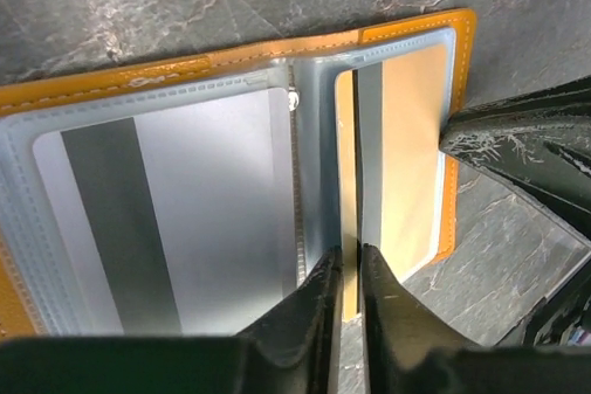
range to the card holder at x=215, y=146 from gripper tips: 0.061 m
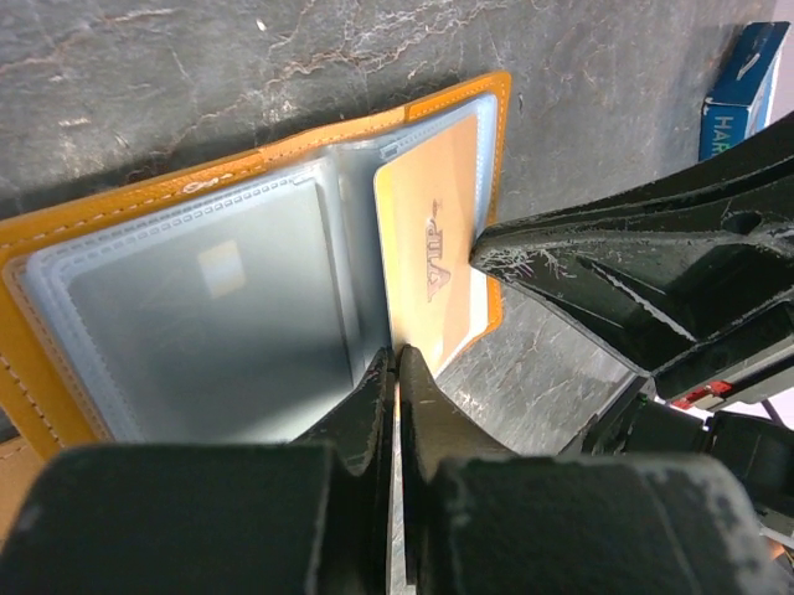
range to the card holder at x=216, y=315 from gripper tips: 0.062 m
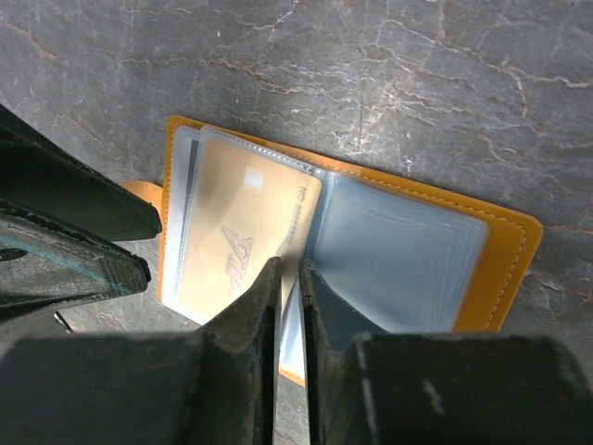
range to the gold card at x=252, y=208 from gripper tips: 0.029 m
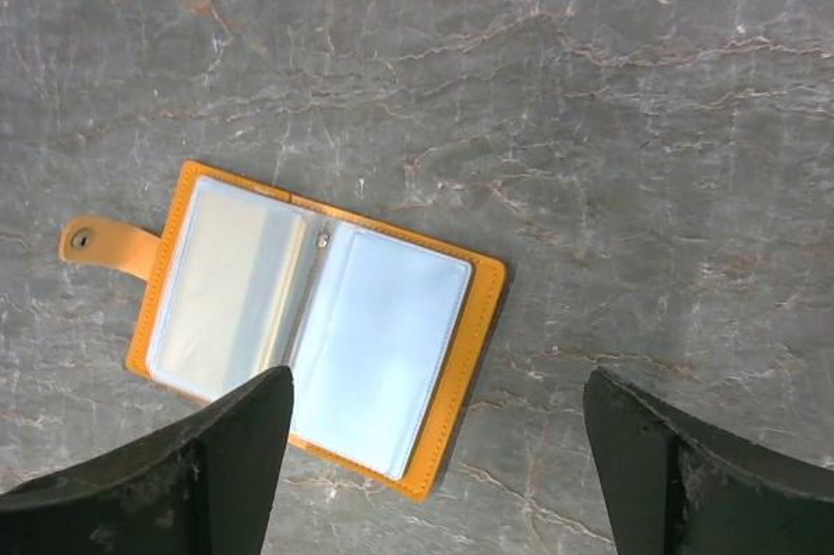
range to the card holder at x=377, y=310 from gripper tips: 0.084 m
